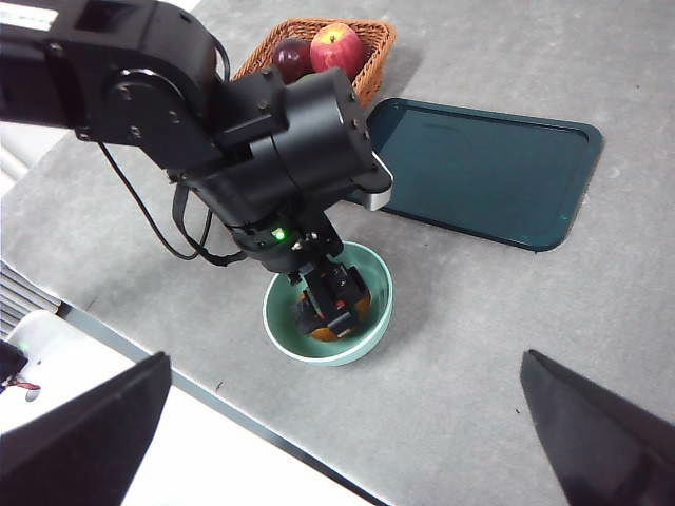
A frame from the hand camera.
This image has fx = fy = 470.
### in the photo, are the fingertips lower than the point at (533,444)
No.

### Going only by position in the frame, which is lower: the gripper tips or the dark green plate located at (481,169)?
The gripper tips.

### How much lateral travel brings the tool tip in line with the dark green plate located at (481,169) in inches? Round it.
Right: 6in.

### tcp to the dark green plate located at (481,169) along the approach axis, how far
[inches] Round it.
16in.

